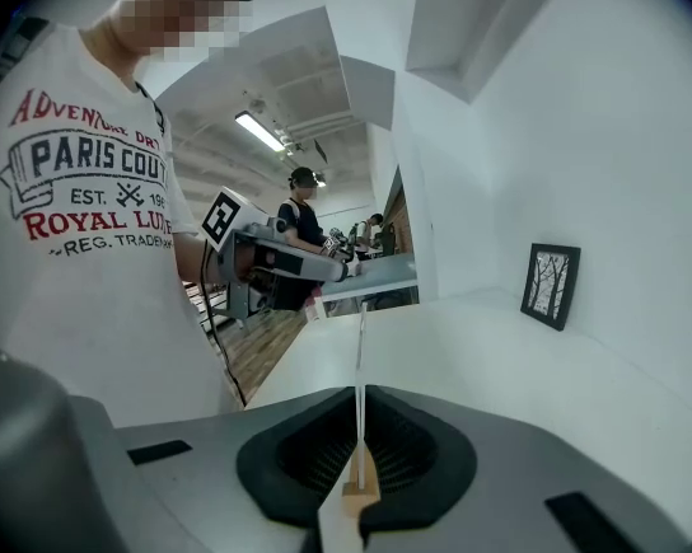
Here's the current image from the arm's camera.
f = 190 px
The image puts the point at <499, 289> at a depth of 455 mm.
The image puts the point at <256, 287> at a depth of 241 mm.
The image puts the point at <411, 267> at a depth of 1190 mm.
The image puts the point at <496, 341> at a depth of 274 mm.
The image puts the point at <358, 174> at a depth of 4459 mm.
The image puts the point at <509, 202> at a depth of 368 mm.
